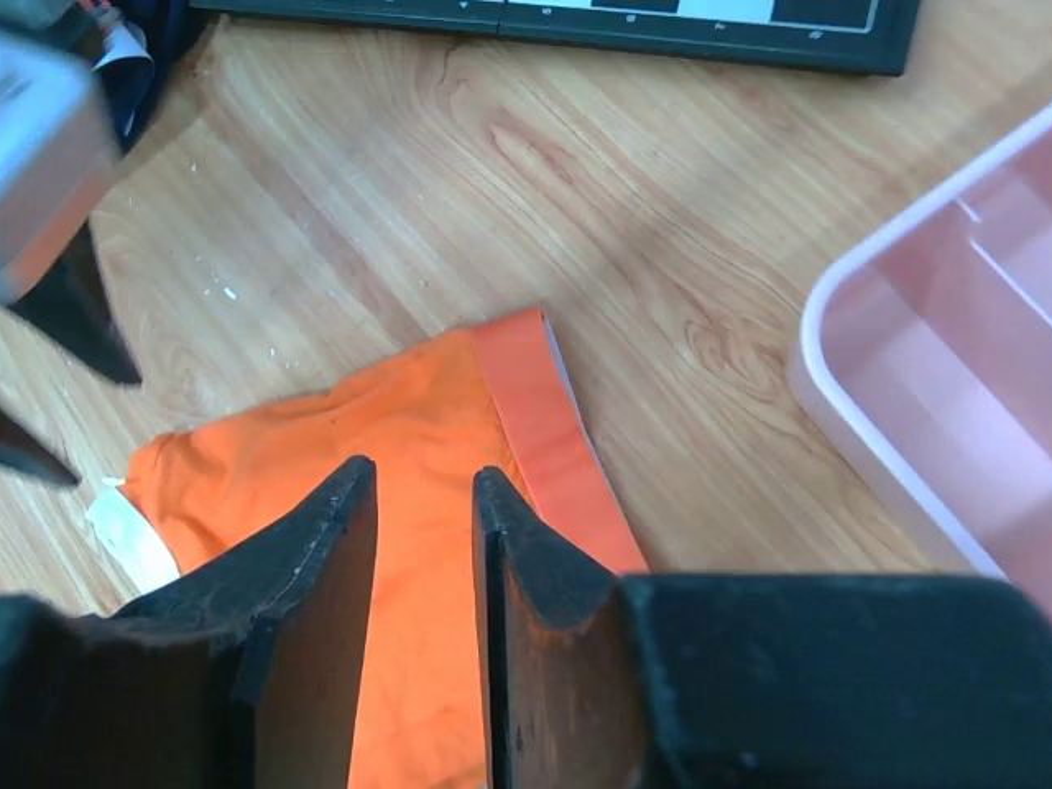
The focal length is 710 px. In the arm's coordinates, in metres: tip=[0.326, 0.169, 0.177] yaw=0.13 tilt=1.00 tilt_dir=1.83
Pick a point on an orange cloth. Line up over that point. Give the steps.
Orange cloth: at (459, 406)
Where the gripper would land: (516, 473)
Offset right in the picture ≈ -0.023 m
Offset up in the picture ≈ 0.029 m
Picture right, in the arm's axes = (cos(yaw), sin(yaw)) = (cos(0.13), sin(0.13)) = (0.992, 0.130)
Picture up, in the arm's axes = (-sin(yaw), cos(yaw)) = (-0.130, 0.992)
Move = offset right · picture right + offset up · picture up = -0.023 · (0.992, 0.130) + 0.029 · (-0.130, 0.992) = (-0.027, 0.026) m
New position = tip + move = (0.326, 0.169) + (-0.027, 0.026) = (0.299, 0.195) m
Length of the move = √((-0.027)² + 0.026²) = 0.037 m
Lined up before moving (within 0.02 m)? 0.037 ≥ 0.02, so no
